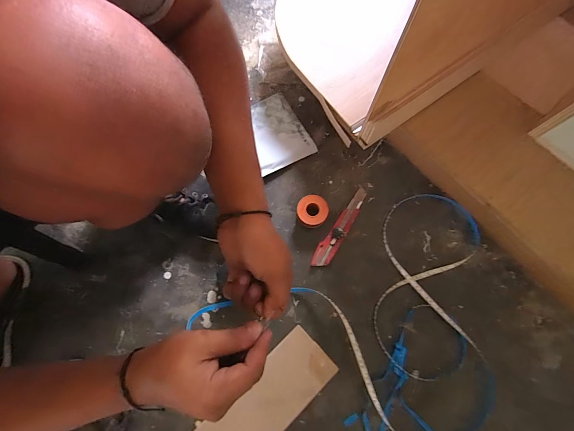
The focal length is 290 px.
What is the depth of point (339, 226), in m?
0.53
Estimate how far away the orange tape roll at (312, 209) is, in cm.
54.0
